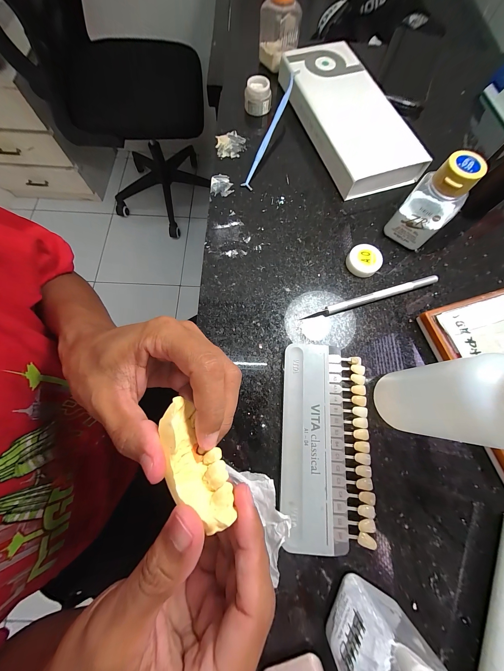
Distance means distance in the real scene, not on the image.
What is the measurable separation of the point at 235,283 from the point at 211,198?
0.364 ft

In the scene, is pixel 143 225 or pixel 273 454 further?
pixel 143 225

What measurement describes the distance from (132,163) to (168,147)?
0.895 ft

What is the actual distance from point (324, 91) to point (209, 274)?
296mm

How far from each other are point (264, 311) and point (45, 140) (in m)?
1.384

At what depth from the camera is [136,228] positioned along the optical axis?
122.5 cm

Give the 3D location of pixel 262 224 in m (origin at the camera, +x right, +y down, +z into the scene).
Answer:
(0.012, -0.118, 0.236)

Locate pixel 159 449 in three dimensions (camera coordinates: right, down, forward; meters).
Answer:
(-0.045, 0.055, 0.108)

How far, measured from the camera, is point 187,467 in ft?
0.373

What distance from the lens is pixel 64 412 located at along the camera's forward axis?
0.823 feet

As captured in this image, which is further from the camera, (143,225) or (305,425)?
(143,225)

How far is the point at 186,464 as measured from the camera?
4.49 inches

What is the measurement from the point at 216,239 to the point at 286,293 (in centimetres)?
9.2

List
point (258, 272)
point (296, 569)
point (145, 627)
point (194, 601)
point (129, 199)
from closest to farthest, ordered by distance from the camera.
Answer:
1. point (145, 627)
2. point (194, 601)
3. point (296, 569)
4. point (258, 272)
5. point (129, 199)

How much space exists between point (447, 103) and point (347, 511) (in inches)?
24.05

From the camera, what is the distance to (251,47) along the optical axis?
446mm

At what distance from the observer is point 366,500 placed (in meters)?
0.161

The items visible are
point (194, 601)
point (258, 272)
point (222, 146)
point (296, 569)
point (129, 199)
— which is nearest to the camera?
point (194, 601)

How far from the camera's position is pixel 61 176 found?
3.493ft

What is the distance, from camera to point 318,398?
0.182 m

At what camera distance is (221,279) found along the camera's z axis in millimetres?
218

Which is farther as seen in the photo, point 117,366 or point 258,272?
point 258,272

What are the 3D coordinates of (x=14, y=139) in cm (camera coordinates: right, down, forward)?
(-98.5, -81.5, 92.1)
